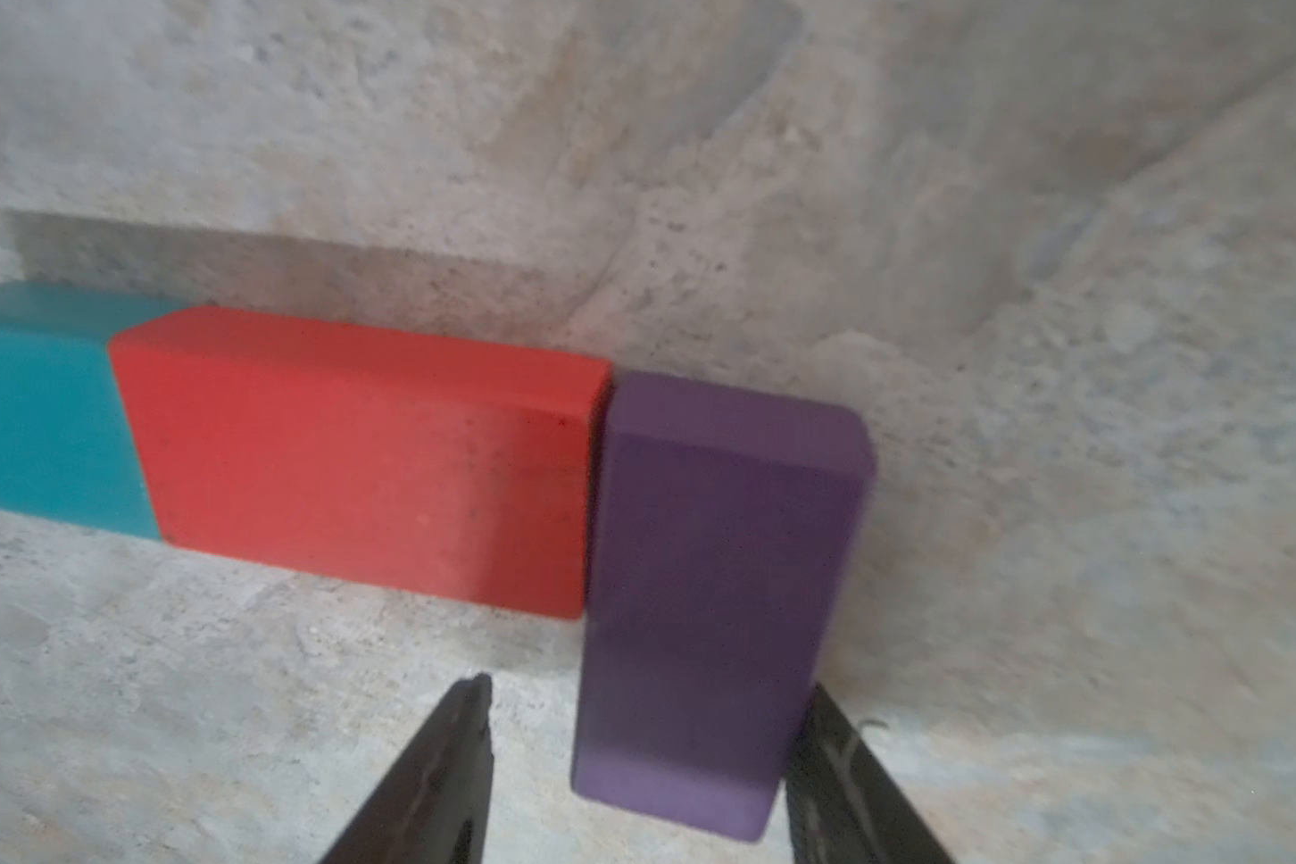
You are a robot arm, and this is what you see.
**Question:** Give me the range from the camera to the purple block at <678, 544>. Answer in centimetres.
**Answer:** 7 cm

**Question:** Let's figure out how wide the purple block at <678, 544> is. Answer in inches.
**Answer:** 1 in

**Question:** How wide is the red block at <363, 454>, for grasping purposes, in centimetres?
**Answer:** 3 cm

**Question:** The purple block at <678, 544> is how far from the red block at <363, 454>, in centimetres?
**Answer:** 4 cm

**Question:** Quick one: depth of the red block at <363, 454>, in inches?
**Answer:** 3 in

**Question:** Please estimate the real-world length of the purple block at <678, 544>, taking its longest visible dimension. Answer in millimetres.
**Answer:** 62 mm

